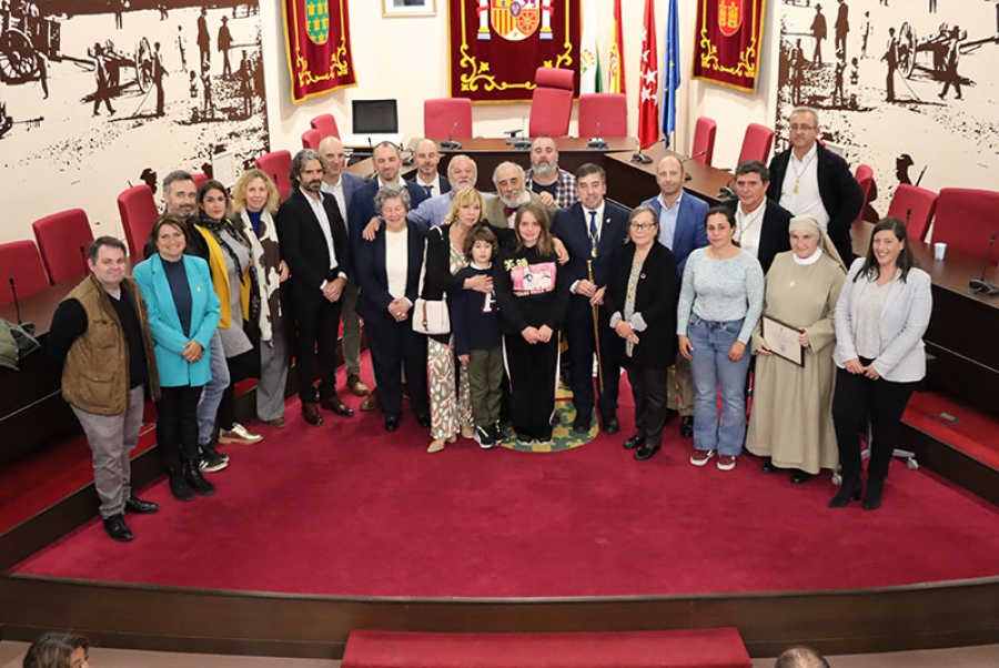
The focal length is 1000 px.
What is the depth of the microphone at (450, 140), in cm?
971.1
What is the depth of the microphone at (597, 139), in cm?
960.9
